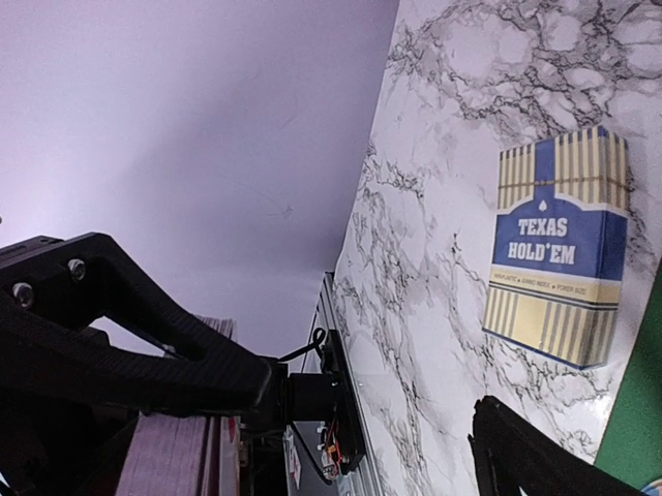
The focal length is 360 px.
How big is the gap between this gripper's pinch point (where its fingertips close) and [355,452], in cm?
29.5

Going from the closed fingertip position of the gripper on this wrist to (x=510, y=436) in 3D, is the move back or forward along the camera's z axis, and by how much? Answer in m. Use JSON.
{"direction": "back", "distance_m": 0.022}

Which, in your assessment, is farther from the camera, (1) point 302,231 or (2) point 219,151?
(1) point 302,231

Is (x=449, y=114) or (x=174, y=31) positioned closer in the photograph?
(x=449, y=114)

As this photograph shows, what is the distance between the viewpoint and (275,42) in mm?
405

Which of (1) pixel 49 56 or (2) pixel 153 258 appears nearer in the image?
(1) pixel 49 56

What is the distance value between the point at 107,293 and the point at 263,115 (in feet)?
1.328

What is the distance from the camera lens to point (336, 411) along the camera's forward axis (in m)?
0.399

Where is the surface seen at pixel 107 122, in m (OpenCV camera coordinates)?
(-0.305, -0.174, 0.421)

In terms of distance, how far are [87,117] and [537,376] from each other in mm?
571

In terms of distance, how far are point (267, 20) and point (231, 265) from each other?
1.228 feet

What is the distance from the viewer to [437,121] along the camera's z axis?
267mm

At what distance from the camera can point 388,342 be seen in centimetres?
31.8

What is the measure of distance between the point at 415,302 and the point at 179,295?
0.450 meters

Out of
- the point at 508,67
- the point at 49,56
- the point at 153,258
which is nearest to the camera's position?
the point at 508,67

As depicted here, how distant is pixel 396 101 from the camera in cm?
35.5

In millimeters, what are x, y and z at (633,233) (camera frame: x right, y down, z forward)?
(118, -5, 99)

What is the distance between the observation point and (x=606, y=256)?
0.325ft

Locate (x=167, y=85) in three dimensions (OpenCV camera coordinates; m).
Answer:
(-0.207, -0.214, 0.412)

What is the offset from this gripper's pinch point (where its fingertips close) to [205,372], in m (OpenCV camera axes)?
(-0.026, -0.024, -0.023)

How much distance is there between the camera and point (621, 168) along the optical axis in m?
0.100

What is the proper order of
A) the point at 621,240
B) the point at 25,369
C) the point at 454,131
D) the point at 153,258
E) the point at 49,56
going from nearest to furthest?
the point at 25,369 → the point at 621,240 → the point at 454,131 → the point at 49,56 → the point at 153,258

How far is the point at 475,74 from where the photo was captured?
21.3cm

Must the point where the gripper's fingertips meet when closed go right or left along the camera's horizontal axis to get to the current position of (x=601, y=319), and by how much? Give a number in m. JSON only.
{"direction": "right", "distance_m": 0.100}

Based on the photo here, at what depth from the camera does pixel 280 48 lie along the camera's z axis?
409mm

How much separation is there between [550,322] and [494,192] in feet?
0.318

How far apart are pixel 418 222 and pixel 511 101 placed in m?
0.133
